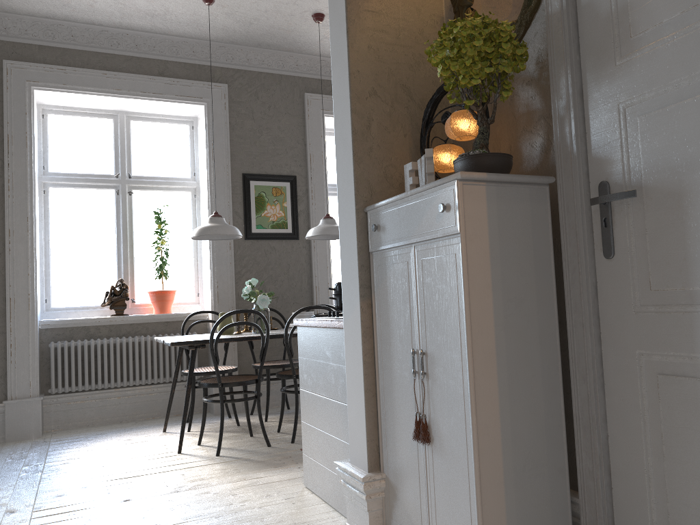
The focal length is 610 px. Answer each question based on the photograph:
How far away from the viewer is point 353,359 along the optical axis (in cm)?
237

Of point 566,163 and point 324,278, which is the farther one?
point 324,278

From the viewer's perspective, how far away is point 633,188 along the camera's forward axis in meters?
1.70

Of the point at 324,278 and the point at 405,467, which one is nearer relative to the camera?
the point at 405,467

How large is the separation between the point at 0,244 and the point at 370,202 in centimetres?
373

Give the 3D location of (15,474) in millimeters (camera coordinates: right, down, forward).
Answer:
(-2162, 1268, 3628)

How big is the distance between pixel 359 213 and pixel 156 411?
3.80m

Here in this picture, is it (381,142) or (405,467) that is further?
(381,142)

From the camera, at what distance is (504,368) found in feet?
5.84

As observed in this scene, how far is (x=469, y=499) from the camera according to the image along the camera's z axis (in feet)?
5.75

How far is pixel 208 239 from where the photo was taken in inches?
184

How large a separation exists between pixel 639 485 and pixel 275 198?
452 cm

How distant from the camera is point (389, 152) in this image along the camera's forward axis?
2.41 meters

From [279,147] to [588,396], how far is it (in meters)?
4.50

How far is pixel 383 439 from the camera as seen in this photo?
7.37 feet

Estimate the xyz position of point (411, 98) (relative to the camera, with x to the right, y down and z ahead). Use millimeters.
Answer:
(146, -669, 2473)

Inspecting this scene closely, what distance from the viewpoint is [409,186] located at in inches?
88.2

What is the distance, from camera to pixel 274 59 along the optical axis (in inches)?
226

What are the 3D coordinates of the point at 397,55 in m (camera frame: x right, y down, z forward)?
(0.09, -0.84, 2.46)

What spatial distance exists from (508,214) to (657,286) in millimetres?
460

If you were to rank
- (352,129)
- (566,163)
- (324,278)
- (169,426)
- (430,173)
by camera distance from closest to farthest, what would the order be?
(566,163) → (430,173) → (352,129) → (169,426) → (324,278)

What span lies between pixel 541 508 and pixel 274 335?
2.72 metres

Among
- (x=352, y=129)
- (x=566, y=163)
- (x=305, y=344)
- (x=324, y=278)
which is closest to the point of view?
(x=566, y=163)
